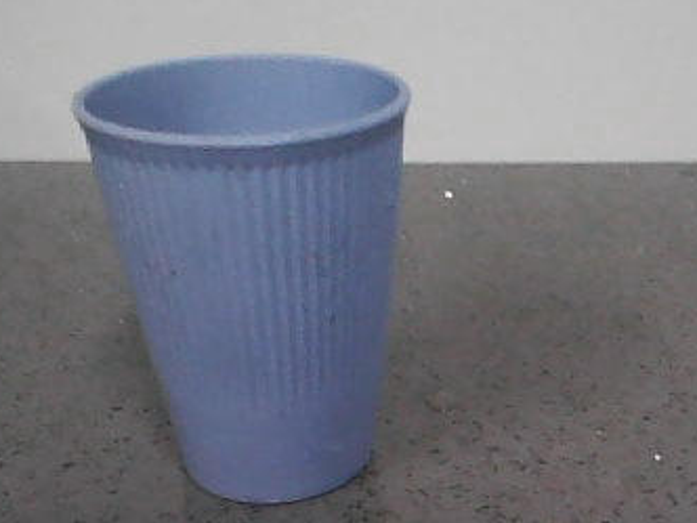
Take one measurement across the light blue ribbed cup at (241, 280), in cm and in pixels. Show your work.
Actual size: about 12.4 cm
Edge pixels: (241, 57), (241, 498)
Apparent size = 498 - 57 = 441 px
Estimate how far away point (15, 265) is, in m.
0.432
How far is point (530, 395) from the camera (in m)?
0.339
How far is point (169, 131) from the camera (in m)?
0.283
